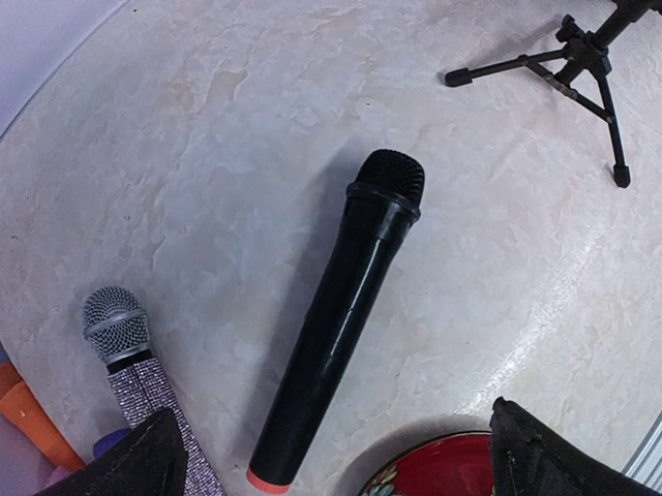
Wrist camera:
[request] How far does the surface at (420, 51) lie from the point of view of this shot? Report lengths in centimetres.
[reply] That's 27.8 centimetres.
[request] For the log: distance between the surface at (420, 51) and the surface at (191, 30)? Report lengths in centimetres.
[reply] Around 21.2 centimetres, point to point.
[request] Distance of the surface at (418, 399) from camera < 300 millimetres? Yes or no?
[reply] Yes.
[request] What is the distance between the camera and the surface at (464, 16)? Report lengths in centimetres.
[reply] Looks like 28.4 centimetres.
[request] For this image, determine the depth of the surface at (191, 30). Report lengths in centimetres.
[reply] Close to 28.5 centimetres.
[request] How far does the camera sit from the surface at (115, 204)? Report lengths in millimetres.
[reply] It's 263 millimetres away.
